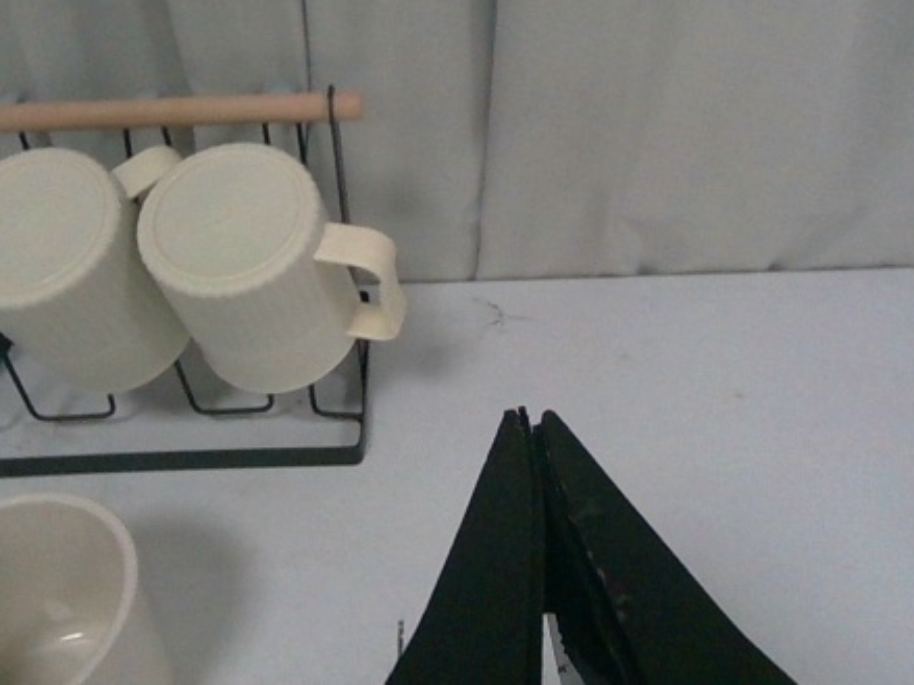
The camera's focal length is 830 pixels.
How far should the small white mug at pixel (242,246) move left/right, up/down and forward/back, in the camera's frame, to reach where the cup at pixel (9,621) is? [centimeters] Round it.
Left by 9 centimeters; down by 15 centimeters; back by 1 centimeter
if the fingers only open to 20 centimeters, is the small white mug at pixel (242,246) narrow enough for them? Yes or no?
Yes
